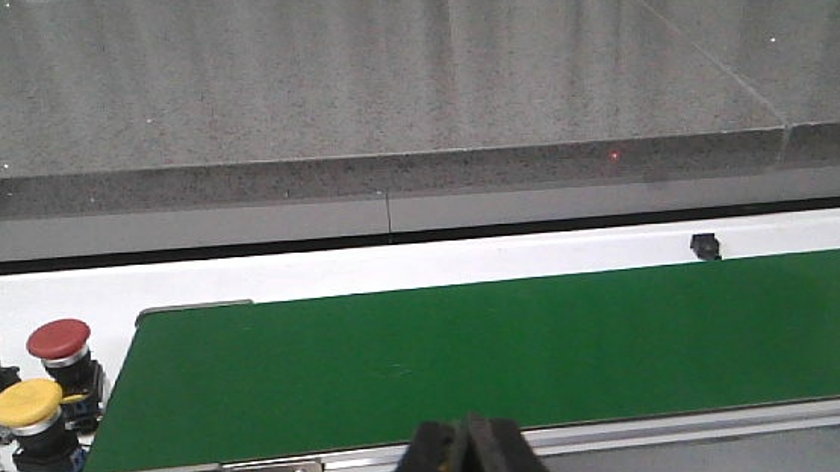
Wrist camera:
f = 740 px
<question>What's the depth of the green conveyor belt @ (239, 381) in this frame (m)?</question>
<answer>Approximately 0.45 metres.</answer>
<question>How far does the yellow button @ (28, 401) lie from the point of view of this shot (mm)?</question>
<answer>Around 438 millimetres.</answer>
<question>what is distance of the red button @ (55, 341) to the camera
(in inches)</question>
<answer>The red button @ (55, 341) sits about 19 inches away.</answer>
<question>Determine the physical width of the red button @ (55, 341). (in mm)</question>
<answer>About 36 millimetres.</answer>
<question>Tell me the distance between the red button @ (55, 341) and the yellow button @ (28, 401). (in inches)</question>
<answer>Estimated: 2 inches.</answer>
